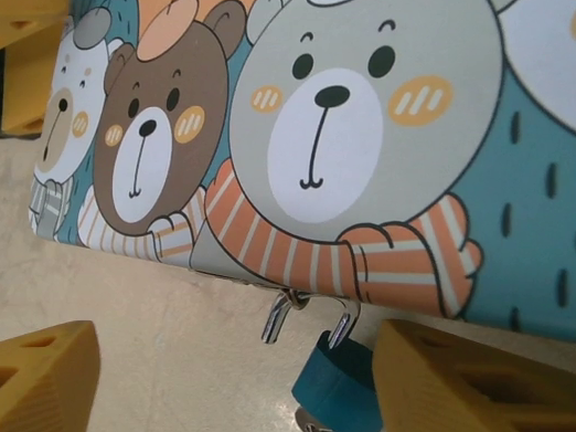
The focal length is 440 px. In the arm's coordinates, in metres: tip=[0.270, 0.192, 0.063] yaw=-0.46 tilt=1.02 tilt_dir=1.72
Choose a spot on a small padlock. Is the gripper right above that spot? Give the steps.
Small padlock: at (338, 391)
Going straight down, the gripper lands at: (322, 337)
Error right in the image ≈ 0.005 m
Error up in the image ≈ -0.012 m
Image right, in the arm's axes = (cos(yaw), sin(yaw)) = (cos(-0.46), sin(-0.46)) = (0.896, -0.444)
Image up, in the arm's axes = (-sin(yaw), cos(yaw)) = (0.444, 0.896)
Move = error right × image right + error up × image up = 0.005 × (0.896, -0.444) + (-0.012) × (0.444, 0.896) = (-0.001, -0.013) m
New position = tip + move = (0.270, 0.192) + (-0.001, -0.013) = (0.269, 0.179) m
Distance to move = √((-0.001)² + (-0.013)²) = 0.013 m
Lined up (within 0.02 m)? 0.013 < 0.02, so yes
